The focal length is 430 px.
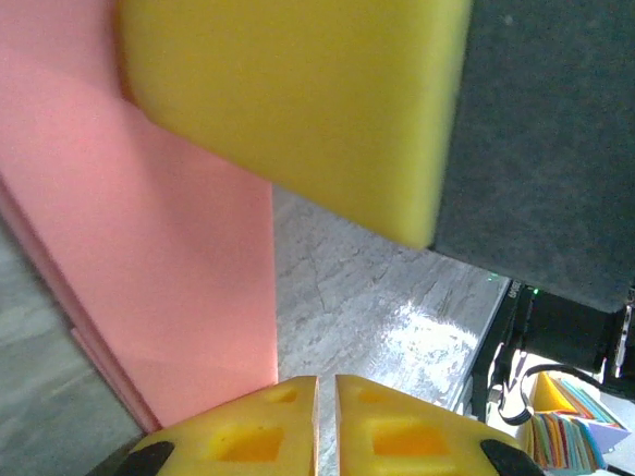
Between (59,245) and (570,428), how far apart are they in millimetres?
769

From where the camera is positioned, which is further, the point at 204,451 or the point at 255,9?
the point at 204,451

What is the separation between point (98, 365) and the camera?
0.061 m

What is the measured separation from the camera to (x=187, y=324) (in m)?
0.072

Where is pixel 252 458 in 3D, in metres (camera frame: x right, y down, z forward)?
(-0.011, 0.037, 0.071)

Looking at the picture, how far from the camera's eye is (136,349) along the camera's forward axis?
0.212 ft

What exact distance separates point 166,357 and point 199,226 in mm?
22

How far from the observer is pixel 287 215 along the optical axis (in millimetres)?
90

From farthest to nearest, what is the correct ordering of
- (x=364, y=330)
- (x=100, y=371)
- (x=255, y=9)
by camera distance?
(x=364, y=330) > (x=100, y=371) > (x=255, y=9)

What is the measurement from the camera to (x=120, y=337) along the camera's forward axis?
62 mm

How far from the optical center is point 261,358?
9.1 centimetres

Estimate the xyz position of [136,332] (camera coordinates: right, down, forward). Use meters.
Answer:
(-0.027, 0.014, 0.064)

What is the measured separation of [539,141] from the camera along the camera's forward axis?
4.0 centimetres

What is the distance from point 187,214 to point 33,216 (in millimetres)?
23

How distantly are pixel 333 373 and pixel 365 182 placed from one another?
9.1 cm

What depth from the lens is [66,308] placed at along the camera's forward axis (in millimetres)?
56

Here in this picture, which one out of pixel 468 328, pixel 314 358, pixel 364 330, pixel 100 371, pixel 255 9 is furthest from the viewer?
pixel 468 328

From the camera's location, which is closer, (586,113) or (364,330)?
(586,113)

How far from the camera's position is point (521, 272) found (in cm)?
4.7

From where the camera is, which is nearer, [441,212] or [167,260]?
[441,212]

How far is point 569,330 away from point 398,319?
232 millimetres

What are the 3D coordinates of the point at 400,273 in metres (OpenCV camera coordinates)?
(0.029, 0.012, 0.147)

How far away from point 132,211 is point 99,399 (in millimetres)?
28
